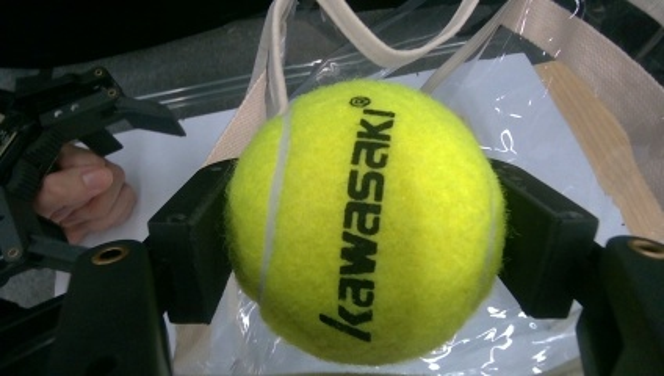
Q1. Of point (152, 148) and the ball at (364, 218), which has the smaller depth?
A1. The ball at (364, 218).

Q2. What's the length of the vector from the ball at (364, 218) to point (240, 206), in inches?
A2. 1.1in.

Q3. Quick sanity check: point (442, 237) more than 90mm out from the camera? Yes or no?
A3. No.

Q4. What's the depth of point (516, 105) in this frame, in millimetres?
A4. 343mm.

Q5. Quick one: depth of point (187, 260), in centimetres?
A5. 7.2cm.

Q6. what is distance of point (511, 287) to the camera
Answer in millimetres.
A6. 87mm.

